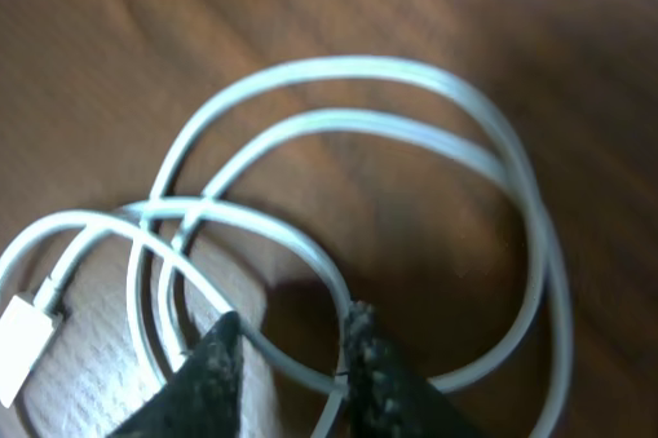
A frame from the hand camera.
[request] How far is the plug at (27, 327) from me, looking through this camera?
[reply] 11.7 cm
[request] Which direction, left or right, aligns the end effector with the plug at (27, 327)?
[reply] left
